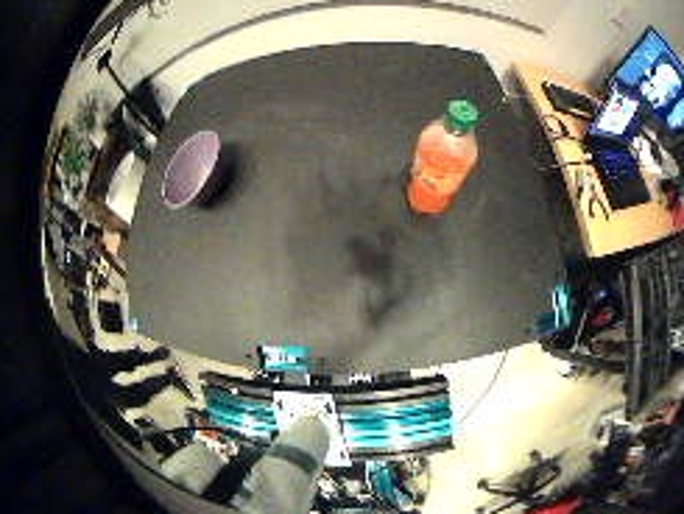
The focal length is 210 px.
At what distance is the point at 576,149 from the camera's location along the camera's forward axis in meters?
0.290

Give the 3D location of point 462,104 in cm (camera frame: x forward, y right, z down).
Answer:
(13.9, 10.6, -14.4)

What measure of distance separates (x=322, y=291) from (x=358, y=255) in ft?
0.290

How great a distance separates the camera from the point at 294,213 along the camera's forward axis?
41.3 centimetres

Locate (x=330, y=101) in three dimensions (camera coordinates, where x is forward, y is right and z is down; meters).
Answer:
(0.466, -0.056, -0.397)

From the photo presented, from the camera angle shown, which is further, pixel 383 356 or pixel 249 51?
pixel 249 51

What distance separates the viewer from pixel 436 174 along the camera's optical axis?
8.28 inches

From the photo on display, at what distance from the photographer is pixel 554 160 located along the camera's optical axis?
1.948 feet

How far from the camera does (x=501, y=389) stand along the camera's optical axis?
35.68 inches

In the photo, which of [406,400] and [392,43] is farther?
[392,43]

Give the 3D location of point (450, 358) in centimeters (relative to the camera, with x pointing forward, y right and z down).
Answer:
(30.3, 16.5, 17.8)

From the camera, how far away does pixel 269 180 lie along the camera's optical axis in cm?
44.4

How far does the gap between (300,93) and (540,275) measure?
756 mm

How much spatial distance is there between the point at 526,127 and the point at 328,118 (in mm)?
1040

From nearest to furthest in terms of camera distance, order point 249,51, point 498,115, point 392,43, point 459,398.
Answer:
point 498,115 → point 392,43 → point 249,51 → point 459,398

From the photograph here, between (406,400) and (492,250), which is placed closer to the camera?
(492,250)

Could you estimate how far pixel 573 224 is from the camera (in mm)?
601

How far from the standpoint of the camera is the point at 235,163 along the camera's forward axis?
0.477 metres

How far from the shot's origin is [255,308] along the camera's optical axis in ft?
1.285

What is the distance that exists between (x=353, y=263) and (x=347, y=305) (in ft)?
0.234

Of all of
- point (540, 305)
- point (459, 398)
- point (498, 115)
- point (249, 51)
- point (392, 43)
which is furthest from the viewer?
point (459, 398)

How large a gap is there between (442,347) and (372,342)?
11.4 centimetres

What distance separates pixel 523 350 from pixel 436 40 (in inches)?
65.41
